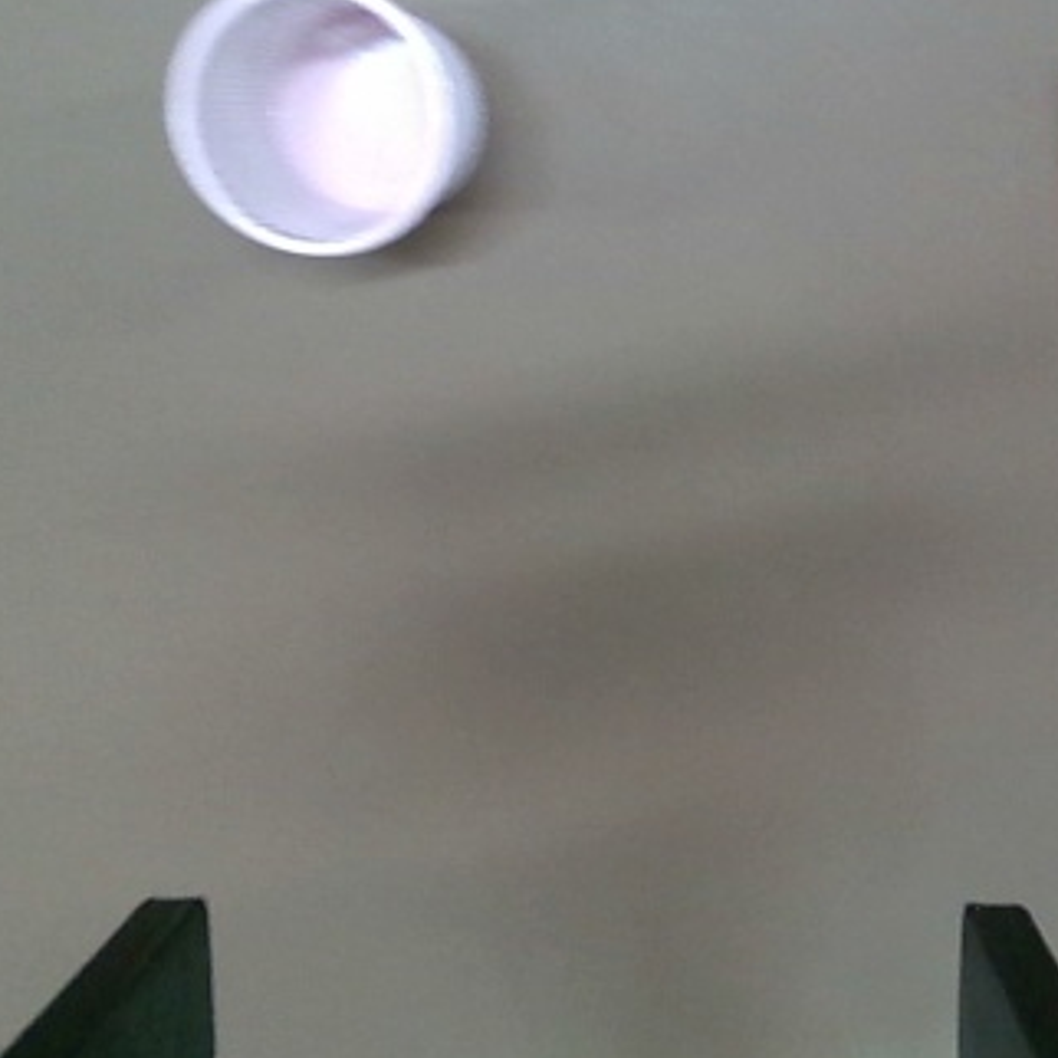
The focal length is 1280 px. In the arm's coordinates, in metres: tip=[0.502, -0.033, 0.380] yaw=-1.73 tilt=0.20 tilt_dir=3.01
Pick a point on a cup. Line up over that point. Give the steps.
Cup: at (320, 110)
Spot straight below the gripper: (638, 341)
Gap right in the picture: about -0.118 m
Gap up in the picture: about 0.094 m
Picture right, in the arm's axes = (cos(yaw), sin(yaw)) = (cos(-1.73), sin(-1.73)) = (-0.159, -0.987)
Picture up, in the arm's axes = (-sin(yaw), cos(yaw)) = (0.987, -0.159)
Move = gap right * picture right + gap up * picture up = -0.118 * (-0.159, -0.987) + 0.094 * (0.987, -0.159) = (0.112, 0.102) m
Target = tip + move = (0.502, -0.033) + (0.112, 0.102) = (0.614, 0.069) m
Distance to move = sqrt(0.112^2 + 0.102^2) = 0.151 m
Lined up before moving (within 0.02 m)? 0.151 >= 0.02, so no
